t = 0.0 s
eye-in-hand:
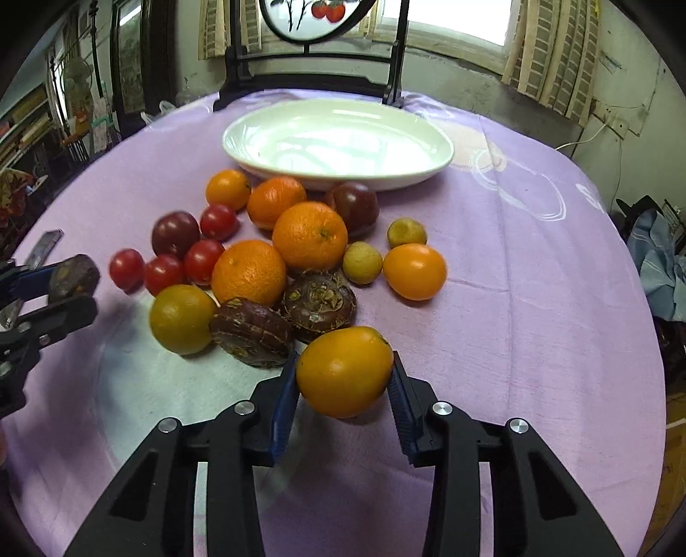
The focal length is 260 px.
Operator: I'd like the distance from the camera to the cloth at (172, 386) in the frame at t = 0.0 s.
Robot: 4.7 in
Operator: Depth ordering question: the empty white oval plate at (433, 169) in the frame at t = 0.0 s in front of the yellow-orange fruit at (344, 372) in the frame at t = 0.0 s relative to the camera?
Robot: no
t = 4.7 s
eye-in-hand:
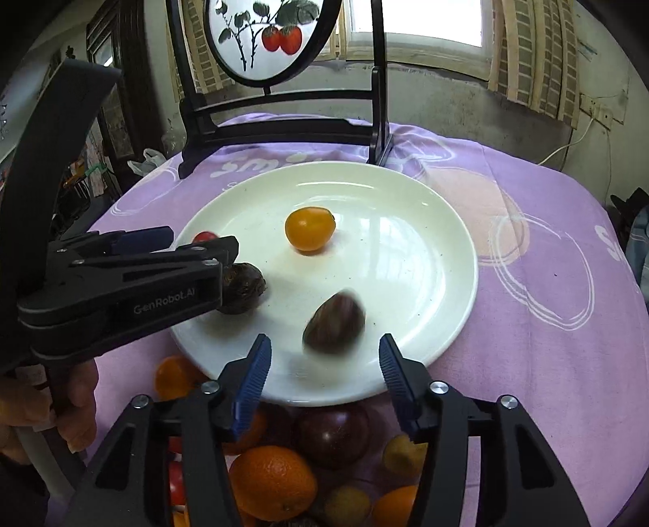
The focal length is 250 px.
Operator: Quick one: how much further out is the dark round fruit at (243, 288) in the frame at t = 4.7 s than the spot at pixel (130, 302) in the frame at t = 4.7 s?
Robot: 4.1 in
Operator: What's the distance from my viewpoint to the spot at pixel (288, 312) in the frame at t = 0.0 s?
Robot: 5.3 in
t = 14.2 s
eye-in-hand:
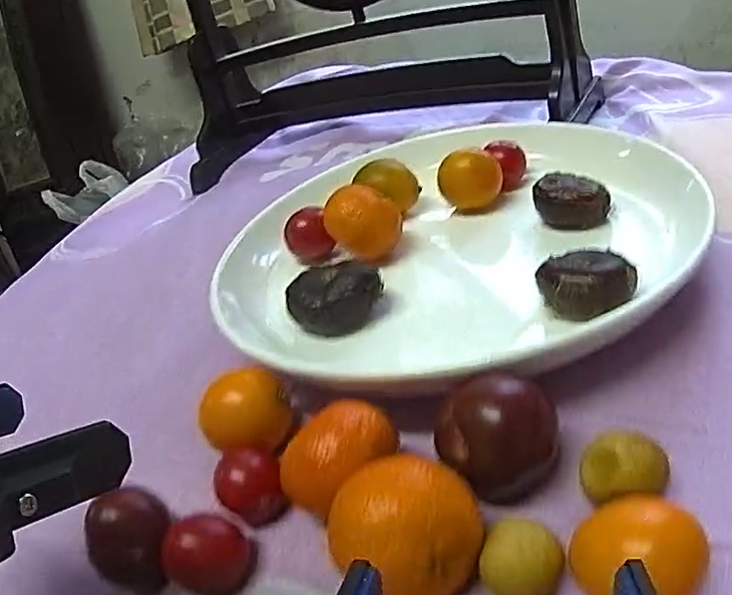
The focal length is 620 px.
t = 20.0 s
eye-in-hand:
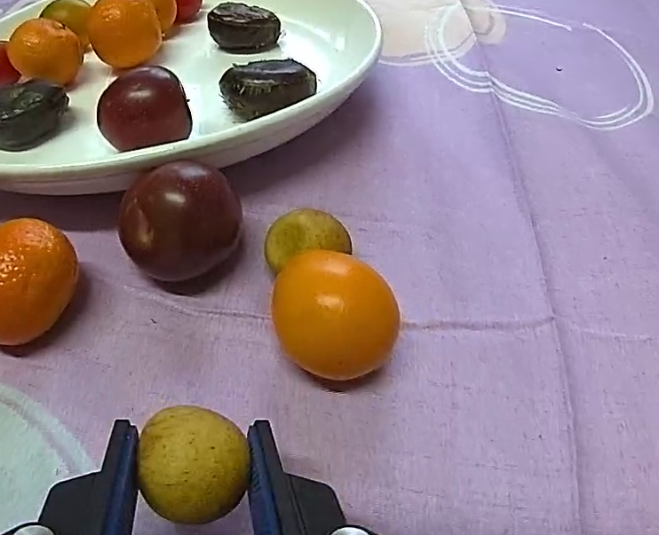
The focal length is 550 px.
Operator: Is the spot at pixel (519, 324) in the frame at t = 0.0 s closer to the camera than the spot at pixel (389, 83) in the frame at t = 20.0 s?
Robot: yes
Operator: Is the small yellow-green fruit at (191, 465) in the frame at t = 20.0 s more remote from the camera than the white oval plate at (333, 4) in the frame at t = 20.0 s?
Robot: no
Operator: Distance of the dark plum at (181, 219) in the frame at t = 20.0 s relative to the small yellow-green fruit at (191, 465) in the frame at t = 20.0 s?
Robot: 3.4 in
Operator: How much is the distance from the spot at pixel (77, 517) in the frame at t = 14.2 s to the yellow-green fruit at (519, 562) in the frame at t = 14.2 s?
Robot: 8.3 in
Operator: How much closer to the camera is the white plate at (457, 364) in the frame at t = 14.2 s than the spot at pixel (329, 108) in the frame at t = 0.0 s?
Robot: 4.6 in
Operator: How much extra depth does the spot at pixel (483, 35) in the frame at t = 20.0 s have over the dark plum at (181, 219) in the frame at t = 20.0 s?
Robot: 6.0 in
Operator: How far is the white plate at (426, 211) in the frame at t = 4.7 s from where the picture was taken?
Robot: 8.7 in
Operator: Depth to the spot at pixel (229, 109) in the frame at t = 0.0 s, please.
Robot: 15.1 in
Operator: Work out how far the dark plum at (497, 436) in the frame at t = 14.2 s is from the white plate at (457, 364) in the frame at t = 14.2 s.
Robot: 1.2 in
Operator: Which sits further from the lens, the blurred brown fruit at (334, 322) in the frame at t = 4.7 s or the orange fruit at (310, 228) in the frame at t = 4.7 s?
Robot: the orange fruit
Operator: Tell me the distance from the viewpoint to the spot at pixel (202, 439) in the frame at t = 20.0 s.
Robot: 4.1 in
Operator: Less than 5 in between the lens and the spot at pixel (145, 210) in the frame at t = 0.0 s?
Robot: no
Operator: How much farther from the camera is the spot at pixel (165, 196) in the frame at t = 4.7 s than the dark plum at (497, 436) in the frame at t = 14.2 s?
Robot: 5.8 in
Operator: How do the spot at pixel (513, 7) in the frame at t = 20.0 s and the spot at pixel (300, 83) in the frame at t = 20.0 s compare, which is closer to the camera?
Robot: the spot at pixel (300, 83) in the frame at t = 20.0 s
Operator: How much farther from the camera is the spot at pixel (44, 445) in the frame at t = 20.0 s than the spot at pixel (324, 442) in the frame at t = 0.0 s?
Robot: 0.9 in
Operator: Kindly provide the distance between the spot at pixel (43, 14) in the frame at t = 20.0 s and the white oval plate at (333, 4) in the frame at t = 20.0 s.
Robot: 7.1 in
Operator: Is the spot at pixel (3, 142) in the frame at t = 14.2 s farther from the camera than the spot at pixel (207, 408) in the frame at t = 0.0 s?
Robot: yes
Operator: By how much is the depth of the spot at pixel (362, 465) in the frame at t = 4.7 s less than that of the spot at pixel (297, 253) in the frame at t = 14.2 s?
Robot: 9.5 in
